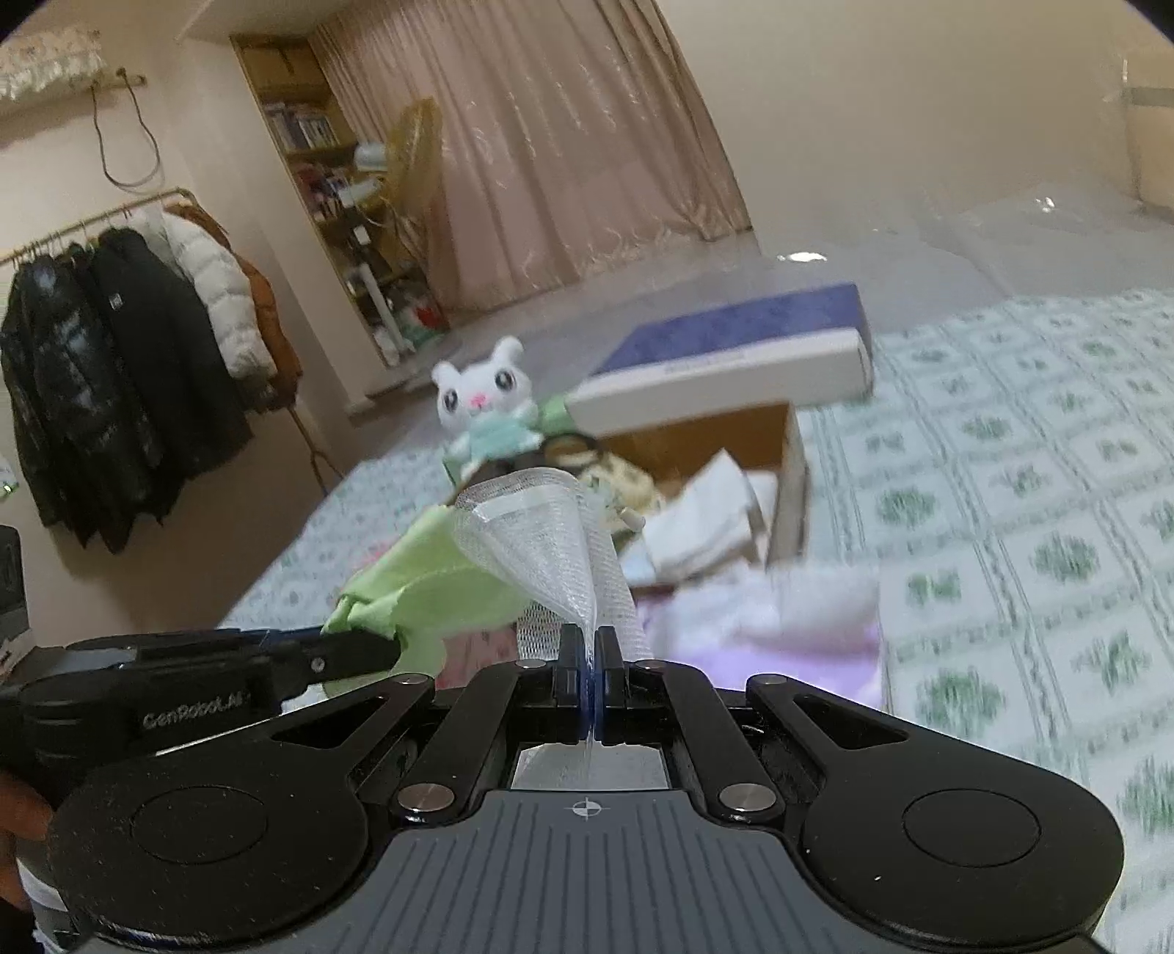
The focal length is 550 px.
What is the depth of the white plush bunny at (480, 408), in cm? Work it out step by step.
Physical span ~ 11.9 cm
Edge pixels: (440, 419), (531, 395)
Apparent span = sqrt((531 - 440)**2 + (419 - 395)**2) = 94 px
Distance from the camera = focal length * physical span / apparent span = 550 * 11.9 / 94 = 69.6 cm
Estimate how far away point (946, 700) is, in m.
0.23
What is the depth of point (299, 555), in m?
0.75
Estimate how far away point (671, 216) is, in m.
1.90
